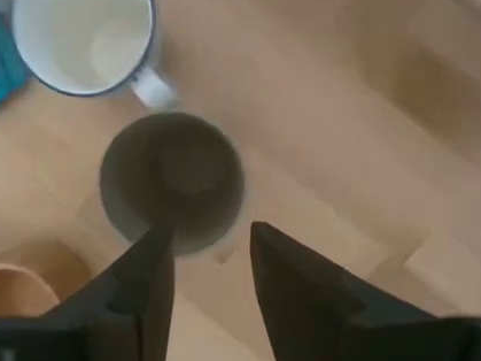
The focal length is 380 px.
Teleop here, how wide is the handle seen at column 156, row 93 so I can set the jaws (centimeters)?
1.8 centimeters.
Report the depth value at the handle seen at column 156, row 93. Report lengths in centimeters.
21.5 centimeters.
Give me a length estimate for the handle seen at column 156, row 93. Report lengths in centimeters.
2.9 centimeters.
